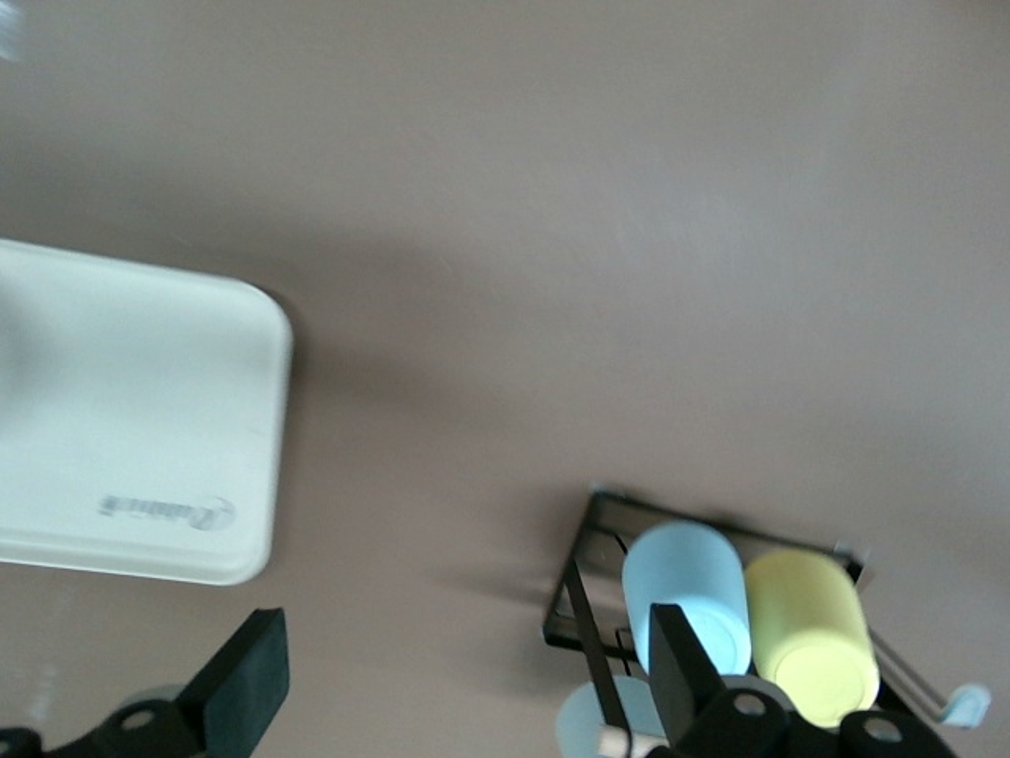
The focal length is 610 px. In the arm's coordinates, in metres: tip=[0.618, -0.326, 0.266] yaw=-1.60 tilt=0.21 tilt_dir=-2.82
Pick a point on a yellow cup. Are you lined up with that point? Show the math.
Yellow cup: pixel (811, 643)
Going straight down, the gripper lands at: (465, 364)
Gap right in the image ≈ 0.180 m
Gap up in the image ≈ -0.121 m
Image right, in the arm's axes = (cos(yaw), sin(yaw)) = (cos(-1.60), sin(-1.60)) = (-0.029, -1.000)
Image up, in the arm's axes = (-sin(yaw), cos(yaw)) = (1.000, -0.029)
Move = gap right × image right + gap up × image up = 0.180 × (-0.029, -1.000) + (-0.121) × (1.000, -0.029) = (-0.126, -0.176) m
New position = tip + move = (0.618, -0.326) + (-0.126, -0.176) = (0.492, -0.502) m
Distance to move = √((-0.126)² + (-0.176)²) = 0.216 m
Lined up (within 0.02 m)? 0.216 ≥ 0.02, so no
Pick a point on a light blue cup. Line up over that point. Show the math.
Light blue cup: pixel (682, 564)
Going straight down, the gripper lands at: (465, 364)
Gap right in the image ≈ 0.124 m
Gap up in the image ≈ -0.100 m
Image right, in the arm's axes = (cos(yaw), sin(yaw)) = (cos(-1.60), sin(-1.60)) = (-0.029, -1.000)
Image up, in the arm's axes = (-sin(yaw), cos(yaw)) = (1.000, -0.029)
Move = gap right × image right + gap up × image up = 0.124 × (-0.029, -1.000) + (-0.100) × (1.000, -0.029) = (-0.104, -0.121) m
New position = tip + move = (0.618, -0.326) + (-0.104, -0.121) = (0.514, -0.447) m
Distance to move = √((-0.104)² + (-0.121)²) = 0.160 m
Lined up before moving (within 0.02 m)? 0.160 ≥ 0.02, so no
